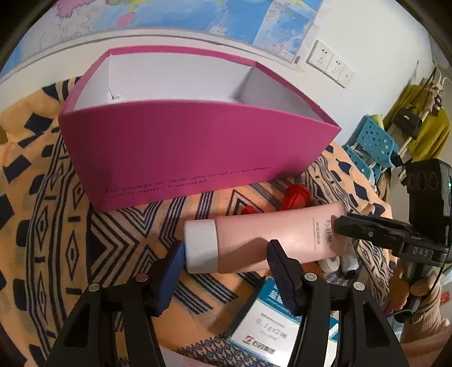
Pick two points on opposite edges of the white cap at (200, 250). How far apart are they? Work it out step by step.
Physical size: about 4.1 cm
Edge pixels: (199, 219), (202, 273)
Size in the image = sqrt((202 - 199)^2 + (273 - 219)^2) = 54 px
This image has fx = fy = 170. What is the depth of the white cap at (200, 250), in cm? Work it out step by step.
Distance from the camera = focal length * physical size / size in the image = 170 * 4.1 / 54 = 12.9 cm
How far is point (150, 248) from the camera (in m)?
0.133
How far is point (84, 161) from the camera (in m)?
0.083
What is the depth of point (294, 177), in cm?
25.9
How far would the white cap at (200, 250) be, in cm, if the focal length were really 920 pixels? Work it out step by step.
Distance from the camera = focal length * physical size / size in the image = 920 * 4.1 / 54 = 69.9 cm
